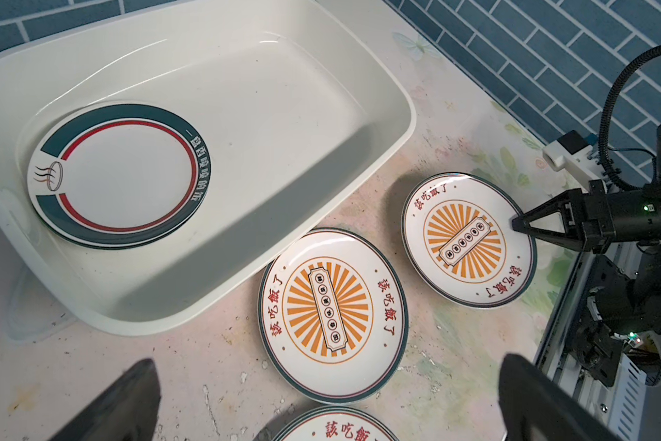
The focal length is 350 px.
gripper needs to line up with the top plate located at (118, 171) — move left or right? left
To reach the ringed plate located at (331, 302) in this image, which way should the top plate located at (118, 171) go vertically? down
If the ringed plate located at (331, 302) were picked up and set down at the top plate located at (118, 171), which way would it have moved across the image: left or right? left
